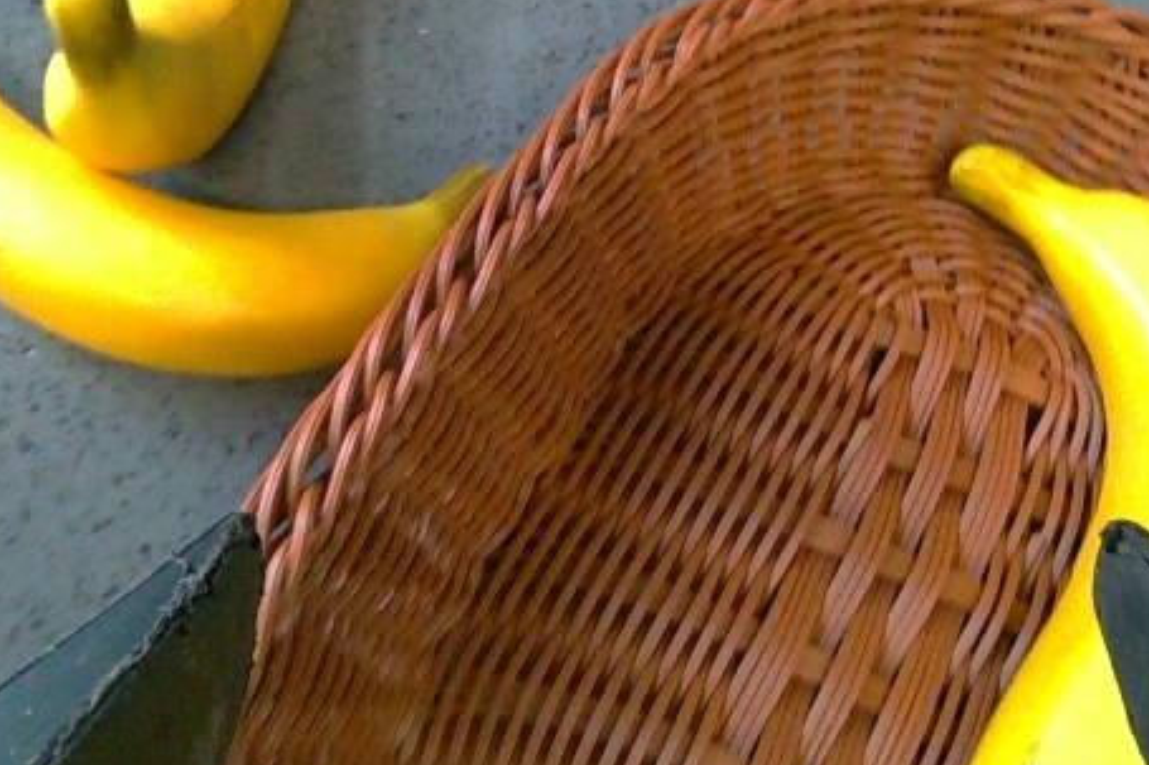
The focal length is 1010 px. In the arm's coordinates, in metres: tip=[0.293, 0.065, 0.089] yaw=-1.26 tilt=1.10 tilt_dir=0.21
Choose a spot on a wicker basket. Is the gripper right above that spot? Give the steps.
Wicker basket: pixel (678, 518)
Where the gripper would land: (509, 754)
Gap right in the picture ≈ 0.035 m
Gap up in the picture ≈ 0.052 m
Picture right, in the arm's axes = (cos(yaw), sin(yaw)) = (cos(-1.26), sin(-1.26)) = (0.306, -0.952)
Picture up, in the arm's axes = (-sin(yaw), cos(yaw)) = (0.952, 0.306)
Move = gap right × picture right + gap up × picture up = 0.035 × (0.306, -0.952) + 0.052 × (0.952, 0.306) = (0.060, -0.017) m
New position = tip + move = (0.293, 0.065) + (0.060, -0.017) = (0.353, 0.048) m
Length of the move = √(0.060² + (-0.017)²) = 0.062 m
Lined up (within 0.02 m)? 0.062 ≥ 0.02, so no
